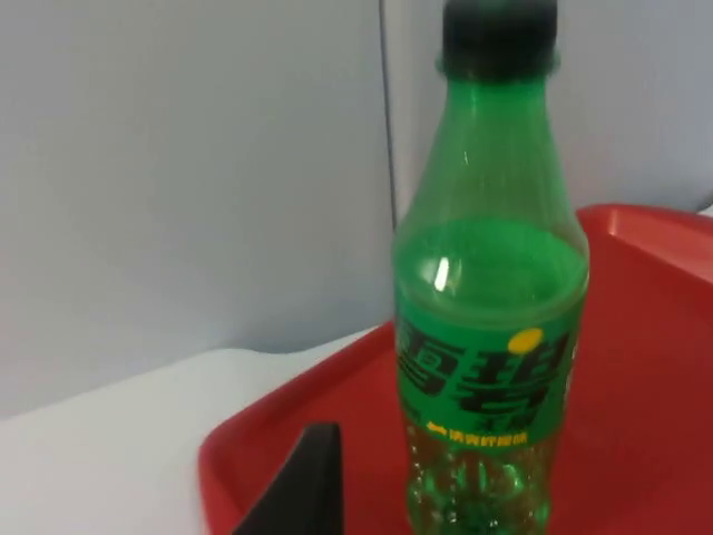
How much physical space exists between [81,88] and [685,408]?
348mm

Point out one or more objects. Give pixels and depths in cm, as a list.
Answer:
- grey partition wall (188, 166): 36.4 cm

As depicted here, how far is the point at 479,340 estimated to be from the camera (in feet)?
0.684

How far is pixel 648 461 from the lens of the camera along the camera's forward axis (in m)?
0.349

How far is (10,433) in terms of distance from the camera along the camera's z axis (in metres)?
0.400

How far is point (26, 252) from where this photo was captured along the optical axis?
1.164 ft

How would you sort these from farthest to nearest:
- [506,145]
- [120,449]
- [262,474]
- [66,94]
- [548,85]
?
[548,85] > [120,449] > [262,474] > [66,94] > [506,145]

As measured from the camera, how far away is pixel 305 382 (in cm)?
39.5

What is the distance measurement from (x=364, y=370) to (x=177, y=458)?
0.116 m

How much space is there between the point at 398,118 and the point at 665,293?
0.210 metres

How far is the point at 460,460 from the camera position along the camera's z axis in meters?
0.256

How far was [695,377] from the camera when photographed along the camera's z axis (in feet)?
1.280

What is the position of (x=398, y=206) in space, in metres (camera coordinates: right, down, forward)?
(0.024, -0.047, 0.436)

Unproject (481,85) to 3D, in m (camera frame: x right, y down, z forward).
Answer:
(0.031, -0.049, 0.175)

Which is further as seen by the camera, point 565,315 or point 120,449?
point 120,449

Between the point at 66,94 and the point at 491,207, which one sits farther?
the point at 66,94

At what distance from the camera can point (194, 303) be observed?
1.359 ft

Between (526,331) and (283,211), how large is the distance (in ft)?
0.744
